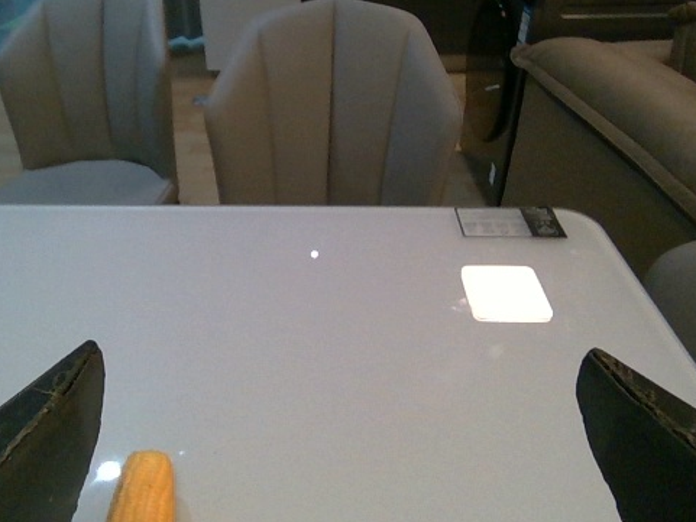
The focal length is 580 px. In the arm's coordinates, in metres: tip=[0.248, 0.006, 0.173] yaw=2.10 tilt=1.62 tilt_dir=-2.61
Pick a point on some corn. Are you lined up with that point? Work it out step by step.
Corn: at (138, 519)
Going straight down, the gripper lands: below the image
Gap right in the image ≈ -0.120 m
Gap up in the image ≈ 0.172 m
Image right, in the arm's axes = (cos(yaw), sin(yaw)) = (cos(2.10), sin(2.10)) = (-0.505, 0.863)
Image up, in the arm's axes = (-sin(yaw), cos(yaw)) = (-0.863, -0.505)
Move = gap right * image right + gap up * image up = -0.120 * (-0.505, 0.863) + 0.172 * (-0.863, -0.505) = (-0.088, -0.190) m
Target = tip + move = (0.248, 0.006) + (-0.088, -0.190) = (0.160, -0.184) m
Distance to move = sqrt((-0.088)^2 + (-0.190)^2) = 0.209 m
Lined up (within 0.02 m)? 0.209 >= 0.02, so no
